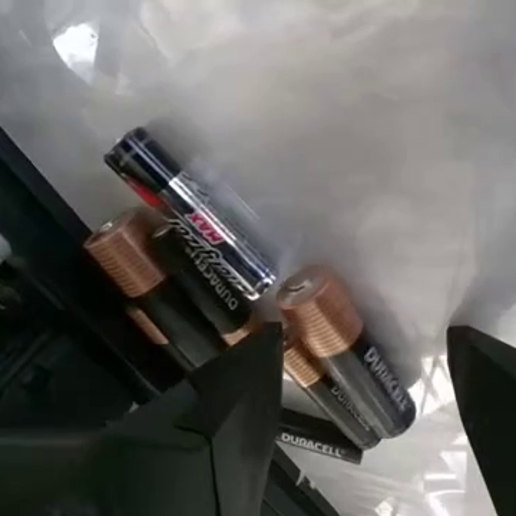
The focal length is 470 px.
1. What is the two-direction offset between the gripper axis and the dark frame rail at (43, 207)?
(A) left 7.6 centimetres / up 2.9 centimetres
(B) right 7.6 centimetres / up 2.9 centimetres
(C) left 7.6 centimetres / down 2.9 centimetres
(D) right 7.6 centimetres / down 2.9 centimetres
A
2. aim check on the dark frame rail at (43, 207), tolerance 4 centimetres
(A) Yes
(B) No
B
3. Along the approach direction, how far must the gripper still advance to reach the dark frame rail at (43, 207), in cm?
1.5 centimetres.
